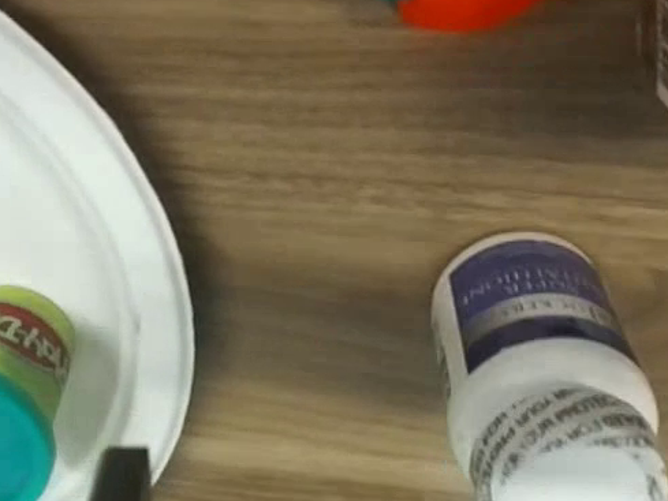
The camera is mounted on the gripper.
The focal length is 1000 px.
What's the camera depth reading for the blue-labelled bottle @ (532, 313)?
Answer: 24.1 centimetres
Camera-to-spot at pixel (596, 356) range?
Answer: 22.8 centimetres
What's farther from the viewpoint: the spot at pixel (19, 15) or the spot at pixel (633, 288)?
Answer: the spot at pixel (633, 288)
